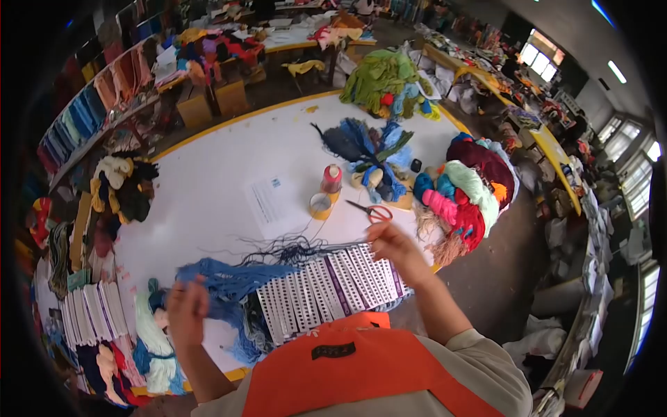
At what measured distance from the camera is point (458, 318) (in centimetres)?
32.5

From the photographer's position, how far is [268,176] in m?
0.922

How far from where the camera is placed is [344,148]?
1.019 m

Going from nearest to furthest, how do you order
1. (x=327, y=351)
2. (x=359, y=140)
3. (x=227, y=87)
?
(x=327, y=351) → (x=359, y=140) → (x=227, y=87)

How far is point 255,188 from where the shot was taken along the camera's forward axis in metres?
0.885

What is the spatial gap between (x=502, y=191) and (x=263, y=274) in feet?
3.790

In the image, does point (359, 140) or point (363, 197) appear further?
point (359, 140)

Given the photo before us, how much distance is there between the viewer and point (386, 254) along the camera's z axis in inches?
14.54

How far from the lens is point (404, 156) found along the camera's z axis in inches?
42.12

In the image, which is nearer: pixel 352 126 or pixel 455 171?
pixel 455 171

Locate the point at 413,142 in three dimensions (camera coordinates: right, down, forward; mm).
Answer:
(420, -394, 1146)

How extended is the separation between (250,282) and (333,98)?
3.813 feet

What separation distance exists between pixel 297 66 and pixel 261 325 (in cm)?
228.9

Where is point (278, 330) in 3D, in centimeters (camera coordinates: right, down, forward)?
(-18.8, 36.5, 56.1)

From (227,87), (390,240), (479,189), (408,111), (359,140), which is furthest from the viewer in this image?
(227,87)

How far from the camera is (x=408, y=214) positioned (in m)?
0.927

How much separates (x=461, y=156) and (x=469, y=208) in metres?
0.273

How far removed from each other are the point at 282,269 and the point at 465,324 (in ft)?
2.017

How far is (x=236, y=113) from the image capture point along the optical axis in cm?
210.6

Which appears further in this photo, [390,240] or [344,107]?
[344,107]

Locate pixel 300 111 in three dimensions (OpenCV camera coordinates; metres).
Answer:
(-0.238, -0.581, 1.148)

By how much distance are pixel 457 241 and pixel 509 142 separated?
7.576 ft

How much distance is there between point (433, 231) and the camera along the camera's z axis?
0.905 m
